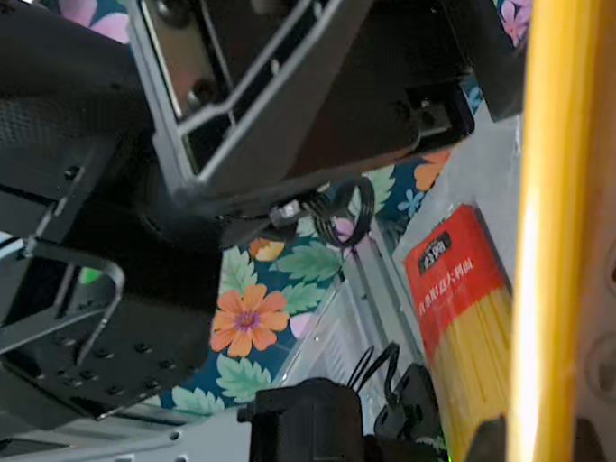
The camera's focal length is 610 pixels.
nearer item, point [532, 93] vs point [40, 393] = point [532, 93]
point [239, 165] vs point [79, 147] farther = point [79, 147]
point [586, 21] vs point [205, 41] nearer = point [586, 21]
